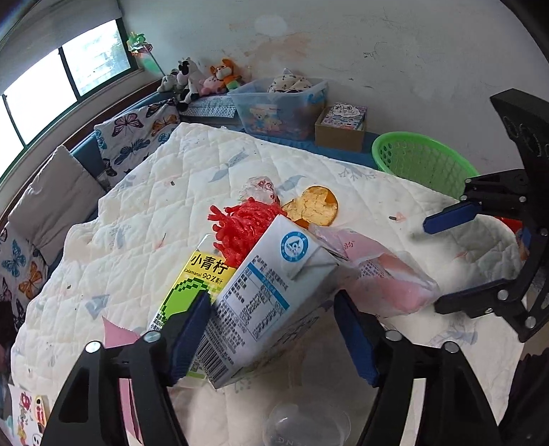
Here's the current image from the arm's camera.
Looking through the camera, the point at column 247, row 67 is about 108.9 centimetres away.
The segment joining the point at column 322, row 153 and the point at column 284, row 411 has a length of 89.0 centimetres.
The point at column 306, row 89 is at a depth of 80.2 centimetres.
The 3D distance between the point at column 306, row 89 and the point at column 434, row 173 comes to 62.4 centimetres.
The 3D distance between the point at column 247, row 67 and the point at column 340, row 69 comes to 58.1 centimetres.
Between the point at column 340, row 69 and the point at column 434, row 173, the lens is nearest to the point at column 434, row 173.
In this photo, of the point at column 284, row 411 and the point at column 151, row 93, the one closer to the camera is the point at column 284, row 411.
